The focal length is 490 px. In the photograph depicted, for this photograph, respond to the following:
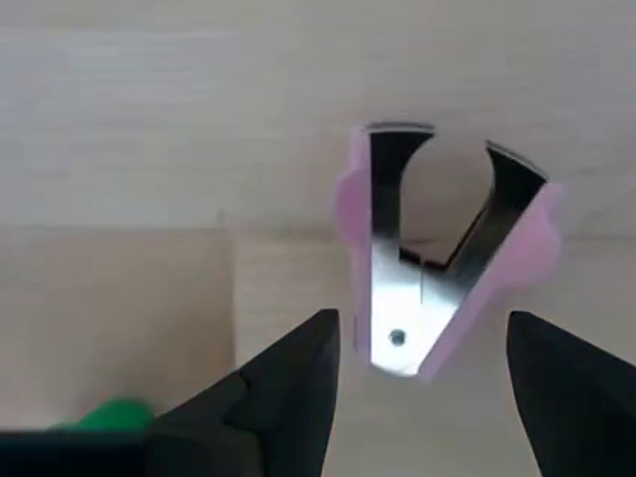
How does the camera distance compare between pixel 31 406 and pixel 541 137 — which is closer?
pixel 541 137

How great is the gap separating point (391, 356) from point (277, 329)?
2.9 centimetres

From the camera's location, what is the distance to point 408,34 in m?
0.109

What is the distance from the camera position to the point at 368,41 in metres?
0.111

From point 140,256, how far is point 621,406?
107 millimetres

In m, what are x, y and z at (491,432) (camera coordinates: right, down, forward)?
(0.043, 0.048, 0.116)

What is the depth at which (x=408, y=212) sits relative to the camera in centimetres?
11.4

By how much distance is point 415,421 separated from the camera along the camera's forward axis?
0.119 metres

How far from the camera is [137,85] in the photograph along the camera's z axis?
0.397ft

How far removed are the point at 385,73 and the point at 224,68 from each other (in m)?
0.037

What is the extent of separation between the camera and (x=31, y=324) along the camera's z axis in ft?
0.436

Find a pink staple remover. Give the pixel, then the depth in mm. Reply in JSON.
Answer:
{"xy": [406, 306], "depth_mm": 109}

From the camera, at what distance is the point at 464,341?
11.5 centimetres

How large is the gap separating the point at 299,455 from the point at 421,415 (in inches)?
2.17

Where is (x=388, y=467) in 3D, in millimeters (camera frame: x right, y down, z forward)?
(18, 58, 122)

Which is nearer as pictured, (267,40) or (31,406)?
(267,40)

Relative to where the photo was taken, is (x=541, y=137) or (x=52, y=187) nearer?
(x=541, y=137)

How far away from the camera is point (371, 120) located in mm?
113
